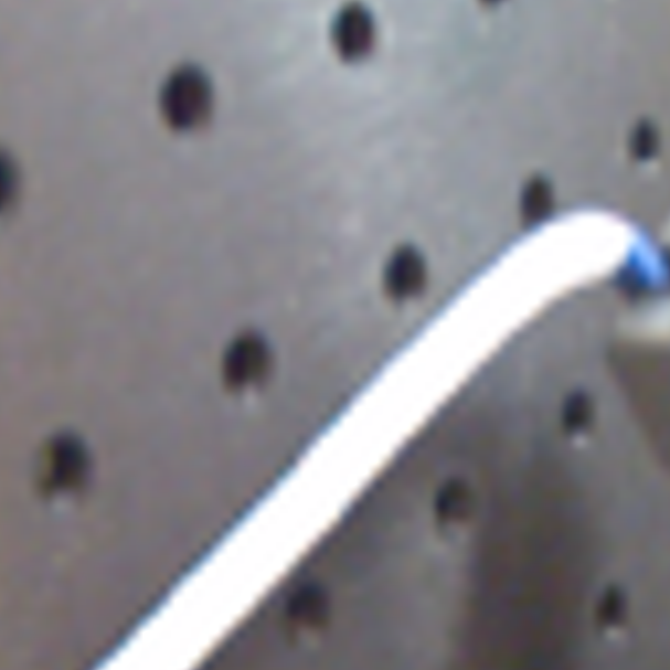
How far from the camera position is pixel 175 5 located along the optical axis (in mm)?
125

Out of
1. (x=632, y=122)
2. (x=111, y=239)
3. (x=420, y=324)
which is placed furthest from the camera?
(x=632, y=122)

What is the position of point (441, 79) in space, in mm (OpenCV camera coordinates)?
(14, -25, 145)

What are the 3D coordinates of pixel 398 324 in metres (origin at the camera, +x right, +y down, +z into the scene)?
(0.008, -0.001, 0.142)

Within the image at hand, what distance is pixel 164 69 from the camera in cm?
12.4

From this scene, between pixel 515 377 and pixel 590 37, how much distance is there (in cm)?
4.0

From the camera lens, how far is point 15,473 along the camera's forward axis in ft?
0.380

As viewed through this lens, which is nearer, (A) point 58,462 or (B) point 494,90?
(A) point 58,462

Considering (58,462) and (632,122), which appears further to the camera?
(632,122)

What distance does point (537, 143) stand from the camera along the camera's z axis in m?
0.155

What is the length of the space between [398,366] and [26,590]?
1.81 inches

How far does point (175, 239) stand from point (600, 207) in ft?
0.224

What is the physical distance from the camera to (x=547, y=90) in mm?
156

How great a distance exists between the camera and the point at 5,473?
11.5 cm

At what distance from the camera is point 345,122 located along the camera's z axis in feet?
0.451

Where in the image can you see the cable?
[218,579]

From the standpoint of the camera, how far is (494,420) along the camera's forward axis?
0.496 ft

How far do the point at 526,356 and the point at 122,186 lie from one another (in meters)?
0.062
